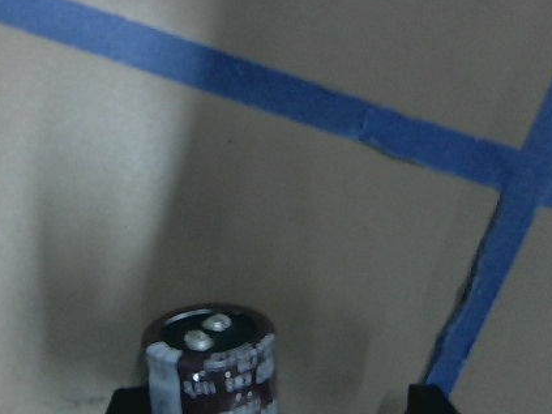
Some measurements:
Q: What's the range from the camera to the spot at <319, 398>? Measure in centimeters.
A: 16.1 cm
Q: How far is the spot at <453, 13> from where the picture was taken? Measure in centimeters.
A: 13.8 cm
Q: From the viewpoint of this shot, is the spot at <317, 68> under 30 cm away? (Y/N)
A: Y
Q: For the log: distance between the spot at <89, 31> and the spot at <453, 13>? Measure in centimeters.
A: 8.2 cm
Q: How far into the scene is the spot at <191, 267>, counting from the camera? Measure in centimeters.
A: 14.9 cm
Q: Quick one: depth of the spot at <487, 55>? Measure in centimeters.
A: 14.1 cm
Q: depth of the spot at <245, 270>
Measure in centimeters.
A: 15.0 cm
